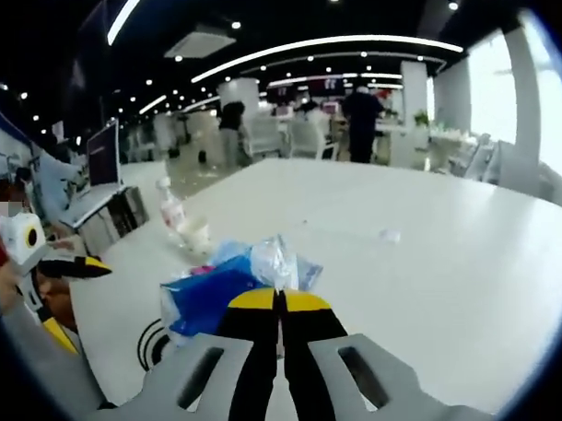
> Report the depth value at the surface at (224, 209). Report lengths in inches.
23.8 inches or so.
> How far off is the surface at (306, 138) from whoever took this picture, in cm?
I'd estimate 230.9 centimetres.
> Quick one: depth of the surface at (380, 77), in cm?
The depth is 382.0 centimetres.
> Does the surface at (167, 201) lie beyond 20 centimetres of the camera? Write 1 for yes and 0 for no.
1
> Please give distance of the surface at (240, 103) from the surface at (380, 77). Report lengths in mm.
Straight line: 3757 millimetres.
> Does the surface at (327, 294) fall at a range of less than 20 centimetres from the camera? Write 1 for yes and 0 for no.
0
